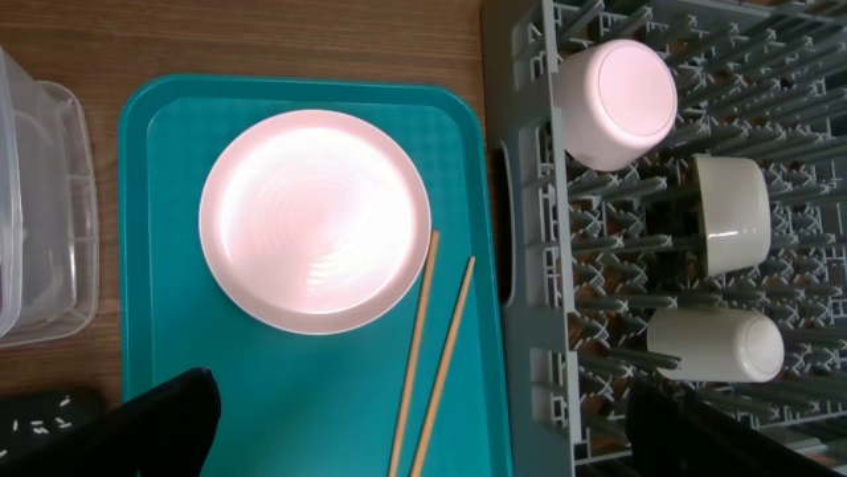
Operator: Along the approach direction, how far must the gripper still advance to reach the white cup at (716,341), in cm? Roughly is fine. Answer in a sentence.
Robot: The forward distance from the fingertips along the gripper's axis to the white cup at (716,341) is 22 centimetres.
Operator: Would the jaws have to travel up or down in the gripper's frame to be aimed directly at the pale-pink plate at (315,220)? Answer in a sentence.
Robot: In the end effector's frame, the vertical direction toward the pale-pink plate at (315,220) is down.
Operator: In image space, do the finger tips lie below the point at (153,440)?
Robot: No.
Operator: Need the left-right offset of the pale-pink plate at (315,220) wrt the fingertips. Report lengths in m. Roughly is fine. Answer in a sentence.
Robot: The left/right displacement of the pale-pink plate at (315,220) relative to the tool tip is 0.09 metres to the left.
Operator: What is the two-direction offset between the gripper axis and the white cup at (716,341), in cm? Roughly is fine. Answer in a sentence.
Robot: The in-plane displacement from the gripper axis to the white cup at (716,341) amounts to 25 centimetres to the right and 16 centimetres down.
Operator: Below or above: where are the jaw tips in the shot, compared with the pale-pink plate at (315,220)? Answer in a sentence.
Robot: In the shot, the jaw tips are below the pale-pink plate at (315,220).
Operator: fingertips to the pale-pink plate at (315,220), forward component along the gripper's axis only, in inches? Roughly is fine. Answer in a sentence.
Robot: The axial distance from the jaws to the pale-pink plate at (315,220) is 11 inches.
